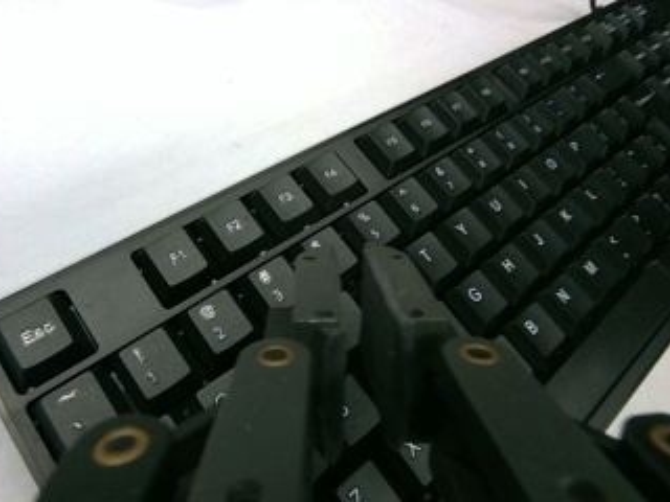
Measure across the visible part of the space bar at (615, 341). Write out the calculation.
Real span ~ 1.5 cm
Endpoints: (598, 326), (633, 356)
Span in pixels = sqrt((633 - 598)**2 + (356 - 326)**2) = 46 px
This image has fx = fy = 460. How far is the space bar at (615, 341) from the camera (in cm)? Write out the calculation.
Depth = focal length * real span / span in pixels = 460 * 1.5 / 46 = 15.0 cm
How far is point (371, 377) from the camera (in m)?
0.097
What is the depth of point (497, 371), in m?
0.064
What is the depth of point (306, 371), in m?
0.066
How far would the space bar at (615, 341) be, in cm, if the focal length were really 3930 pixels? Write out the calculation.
Depth = focal length * real span / span in pixels = 3930 * 1.5 / 46 = 128.2 cm
